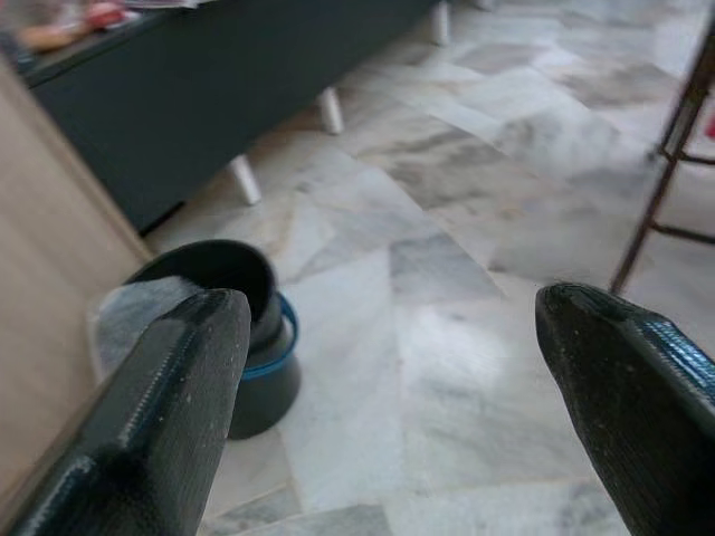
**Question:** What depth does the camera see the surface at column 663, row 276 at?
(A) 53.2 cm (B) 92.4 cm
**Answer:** (B) 92.4 cm

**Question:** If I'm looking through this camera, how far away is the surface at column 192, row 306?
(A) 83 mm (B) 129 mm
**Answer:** (A) 83 mm

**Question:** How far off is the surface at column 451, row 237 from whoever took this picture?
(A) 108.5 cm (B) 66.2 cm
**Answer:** (A) 108.5 cm

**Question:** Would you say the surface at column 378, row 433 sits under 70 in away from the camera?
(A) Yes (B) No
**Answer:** (A) Yes

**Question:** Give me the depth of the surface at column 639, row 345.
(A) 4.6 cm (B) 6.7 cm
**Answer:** (B) 6.7 cm

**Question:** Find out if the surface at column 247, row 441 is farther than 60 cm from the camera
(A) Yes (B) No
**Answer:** (A) Yes

